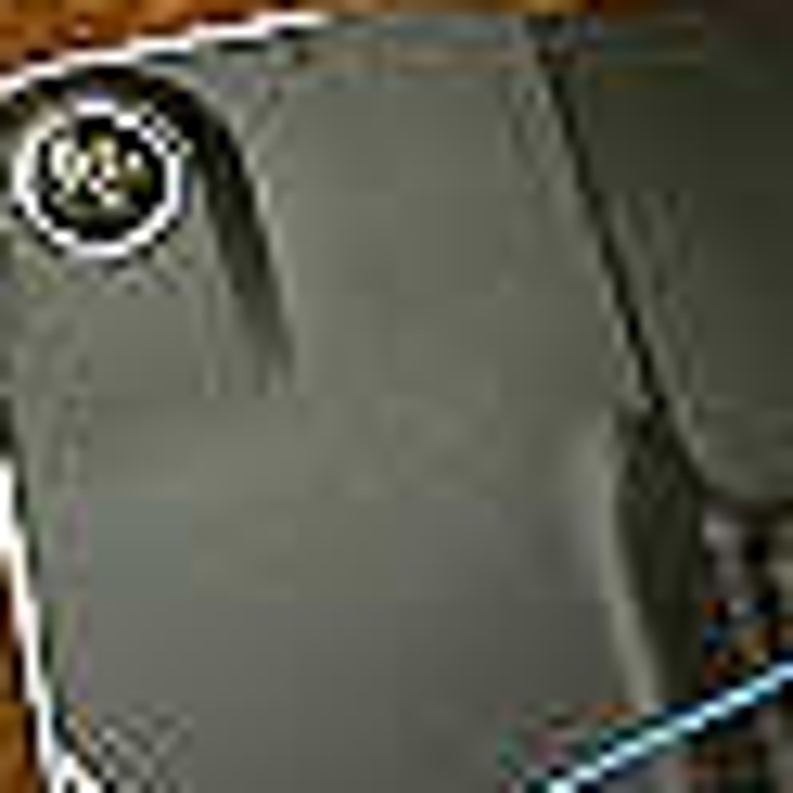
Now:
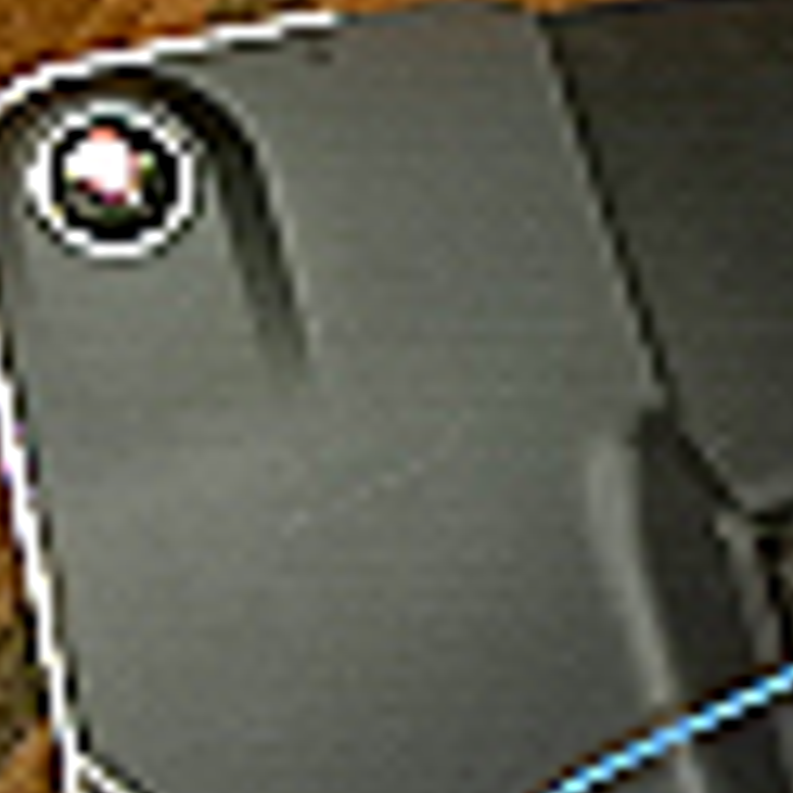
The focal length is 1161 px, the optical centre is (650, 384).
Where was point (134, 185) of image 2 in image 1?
moved
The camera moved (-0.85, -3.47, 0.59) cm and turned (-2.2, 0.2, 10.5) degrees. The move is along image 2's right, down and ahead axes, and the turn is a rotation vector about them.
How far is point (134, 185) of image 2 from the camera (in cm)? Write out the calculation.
In image 1: it moved, so can't triangulate
Estimated depth ≈ 40.3 cm
